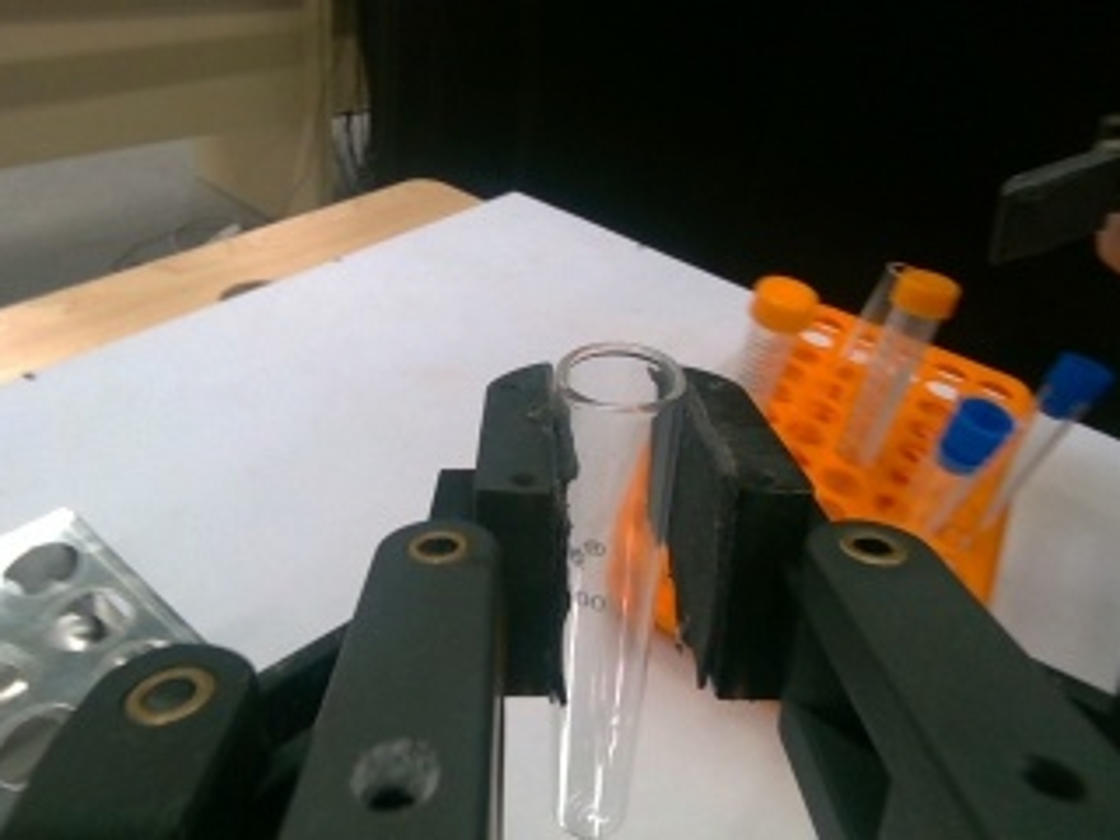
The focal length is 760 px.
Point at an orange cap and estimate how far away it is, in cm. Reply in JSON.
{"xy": [785, 302], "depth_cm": 25.8}
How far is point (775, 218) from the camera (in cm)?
113.2
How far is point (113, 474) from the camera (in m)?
0.33
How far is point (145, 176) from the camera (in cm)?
213.2
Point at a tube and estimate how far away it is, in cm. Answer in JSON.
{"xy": [607, 530], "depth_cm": 9.3}
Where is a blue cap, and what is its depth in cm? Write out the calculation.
Position in the image: (1076, 383)
Opposite edges: (1045, 410), (1094, 361)
Apparent size = sqrt((1094 - 1045)**2 + (410 - 361)**2) = 69 px
Real size ~ 2.2 cm
Depth = focal length * real size / apparent size = 760 * 2.2 / 69 = 24.2 cm
